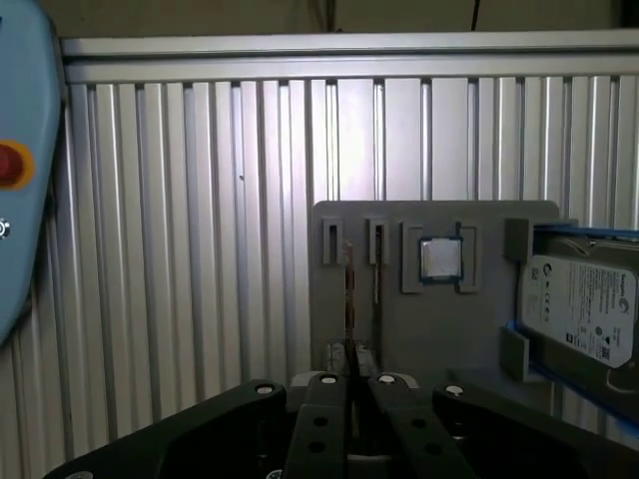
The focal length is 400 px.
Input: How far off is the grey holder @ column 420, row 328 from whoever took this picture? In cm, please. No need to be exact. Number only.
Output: 33
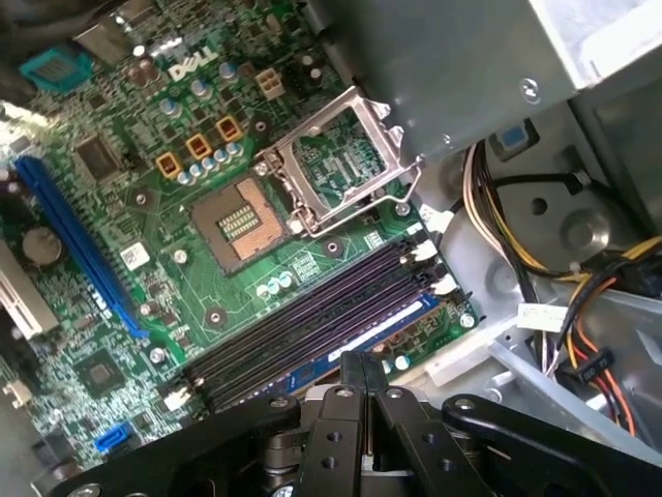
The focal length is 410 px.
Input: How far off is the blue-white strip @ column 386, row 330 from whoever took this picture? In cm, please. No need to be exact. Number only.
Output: 20
